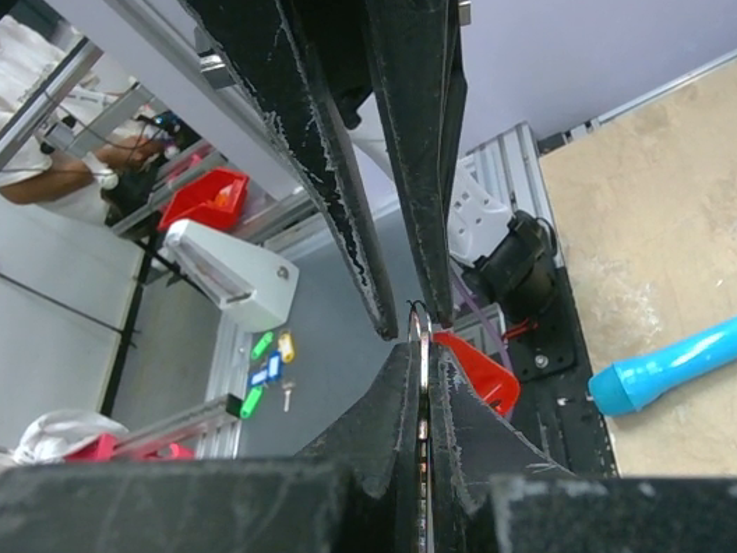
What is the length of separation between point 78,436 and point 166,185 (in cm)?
80.7

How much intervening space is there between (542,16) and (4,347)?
255.1cm

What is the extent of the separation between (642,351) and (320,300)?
0.489m

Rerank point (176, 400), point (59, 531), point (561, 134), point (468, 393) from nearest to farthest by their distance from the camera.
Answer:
point (59, 531)
point (468, 393)
point (561, 134)
point (176, 400)

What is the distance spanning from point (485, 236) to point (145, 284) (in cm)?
299.8

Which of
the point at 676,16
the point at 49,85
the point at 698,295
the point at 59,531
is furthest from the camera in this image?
the point at 49,85

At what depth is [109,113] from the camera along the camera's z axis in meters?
1.128

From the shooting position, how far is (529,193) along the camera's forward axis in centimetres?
77.9

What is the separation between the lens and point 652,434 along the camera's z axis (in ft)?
1.727

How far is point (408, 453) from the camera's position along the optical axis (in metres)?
0.083

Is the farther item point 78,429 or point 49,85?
point 49,85

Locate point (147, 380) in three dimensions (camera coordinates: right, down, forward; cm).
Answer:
(-95.1, 45.3, 273.9)

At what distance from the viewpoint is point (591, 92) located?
2.643 feet

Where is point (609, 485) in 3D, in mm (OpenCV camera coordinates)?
(13, 11, 32)

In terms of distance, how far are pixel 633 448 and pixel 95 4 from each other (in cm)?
85.1

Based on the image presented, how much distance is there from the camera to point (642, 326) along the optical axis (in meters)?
0.587

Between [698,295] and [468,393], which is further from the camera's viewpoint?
[698,295]

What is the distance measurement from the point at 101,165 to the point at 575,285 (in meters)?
1.405

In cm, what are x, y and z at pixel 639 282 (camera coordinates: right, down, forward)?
(28.8, 0.7, 61.6)

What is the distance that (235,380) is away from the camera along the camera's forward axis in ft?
3.106

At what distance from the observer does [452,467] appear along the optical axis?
0.245 ft

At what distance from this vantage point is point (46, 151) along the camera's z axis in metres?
1.194

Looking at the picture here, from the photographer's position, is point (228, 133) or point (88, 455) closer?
point (88, 455)
